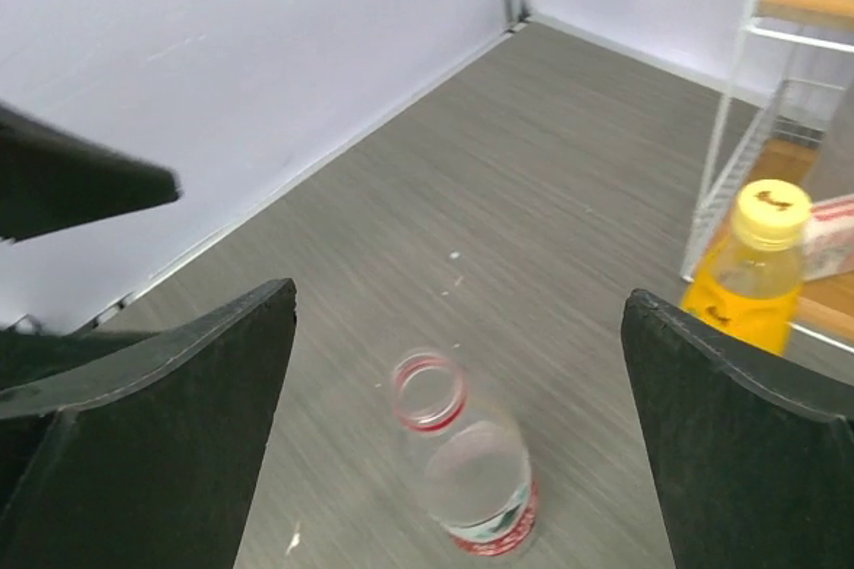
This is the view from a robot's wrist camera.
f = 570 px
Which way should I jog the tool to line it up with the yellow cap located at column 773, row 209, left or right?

right

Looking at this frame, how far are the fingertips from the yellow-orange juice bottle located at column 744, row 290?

about 0.191 metres

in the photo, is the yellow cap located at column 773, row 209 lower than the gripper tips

no

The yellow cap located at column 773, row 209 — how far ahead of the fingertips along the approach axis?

about 0.088 metres

